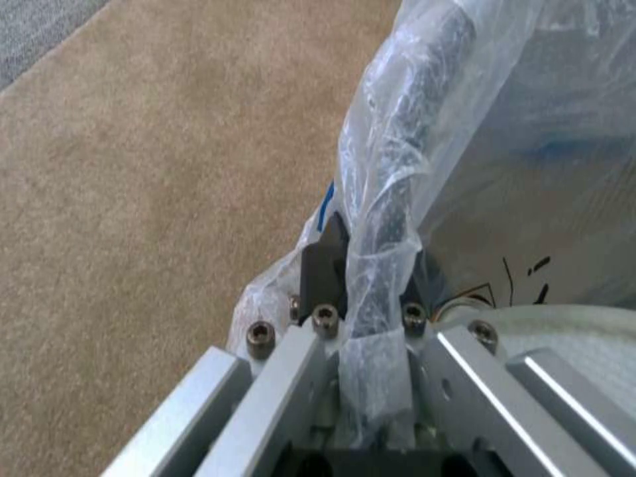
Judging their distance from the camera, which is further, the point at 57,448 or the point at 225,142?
the point at 225,142

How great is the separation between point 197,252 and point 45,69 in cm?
31.5

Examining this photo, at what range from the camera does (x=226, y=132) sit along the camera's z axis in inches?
17.55

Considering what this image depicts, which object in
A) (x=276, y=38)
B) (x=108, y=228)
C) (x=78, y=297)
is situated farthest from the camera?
(x=276, y=38)

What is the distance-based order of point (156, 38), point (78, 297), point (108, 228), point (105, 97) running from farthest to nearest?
point (156, 38) > point (105, 97) > point (108, 228) > point (78, 297)

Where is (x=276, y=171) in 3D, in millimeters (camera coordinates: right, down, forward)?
(-54, -70, 434)

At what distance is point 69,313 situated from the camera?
31.0 cm

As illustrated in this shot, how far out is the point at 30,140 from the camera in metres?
0.387

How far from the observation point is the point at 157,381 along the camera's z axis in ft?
0.984

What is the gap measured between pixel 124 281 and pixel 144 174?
0.111 m

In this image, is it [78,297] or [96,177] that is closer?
[78,297]

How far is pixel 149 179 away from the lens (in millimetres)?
392

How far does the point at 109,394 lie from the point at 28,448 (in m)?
0.061

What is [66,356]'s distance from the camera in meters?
0.294

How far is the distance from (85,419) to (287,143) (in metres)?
0.327

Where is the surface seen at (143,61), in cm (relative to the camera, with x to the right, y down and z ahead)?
(-26.0, -20.1, 47.7)

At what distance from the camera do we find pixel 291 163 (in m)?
0.443

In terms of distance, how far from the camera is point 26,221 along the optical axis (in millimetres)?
342

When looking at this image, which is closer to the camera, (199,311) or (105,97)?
(199,311)

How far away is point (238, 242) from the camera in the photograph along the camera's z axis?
37.8cm

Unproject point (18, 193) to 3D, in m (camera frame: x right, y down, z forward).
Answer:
(-0.332, -0.039, 0.354)

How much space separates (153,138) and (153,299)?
0.583 feet

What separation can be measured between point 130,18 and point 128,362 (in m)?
0.434
